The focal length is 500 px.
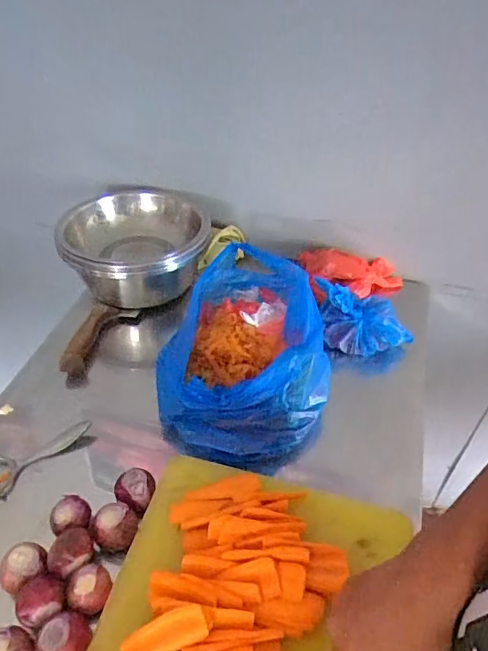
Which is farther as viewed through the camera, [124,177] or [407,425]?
[407,425]

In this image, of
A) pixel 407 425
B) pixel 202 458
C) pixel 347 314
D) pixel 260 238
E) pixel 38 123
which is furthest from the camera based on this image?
pixel 407 425

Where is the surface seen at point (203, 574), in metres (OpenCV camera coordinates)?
(-0.041, 0.256, 0.516)

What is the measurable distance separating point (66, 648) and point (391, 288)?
71.9cm

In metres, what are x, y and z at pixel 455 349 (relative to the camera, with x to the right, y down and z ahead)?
(0.422, 0.047, 1.002)

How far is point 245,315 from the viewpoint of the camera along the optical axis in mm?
719

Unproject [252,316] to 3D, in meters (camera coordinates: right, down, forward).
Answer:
(0.012, -0.012, 0.722)

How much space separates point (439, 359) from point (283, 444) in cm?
50.5

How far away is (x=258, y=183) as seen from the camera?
82.3 centimetres

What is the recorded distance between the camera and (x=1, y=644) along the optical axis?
0.478 meters

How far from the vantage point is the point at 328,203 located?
2.773 ft

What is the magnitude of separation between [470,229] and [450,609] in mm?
664

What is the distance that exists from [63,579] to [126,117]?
0.616 meters

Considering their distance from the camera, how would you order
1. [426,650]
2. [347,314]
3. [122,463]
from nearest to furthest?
1. [426,650]
2. [347,314]
3. [122,463]

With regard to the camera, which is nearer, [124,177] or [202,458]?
[202,458]

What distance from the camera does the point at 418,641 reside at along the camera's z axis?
367 mm

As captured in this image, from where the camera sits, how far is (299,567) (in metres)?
0.510

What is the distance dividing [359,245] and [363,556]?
588mm

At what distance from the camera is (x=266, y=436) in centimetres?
65.8

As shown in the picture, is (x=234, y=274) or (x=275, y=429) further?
(x=234, y=274)

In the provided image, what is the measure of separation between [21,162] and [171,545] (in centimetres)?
78.6

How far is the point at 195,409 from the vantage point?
2.126 ft

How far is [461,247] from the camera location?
892 mm
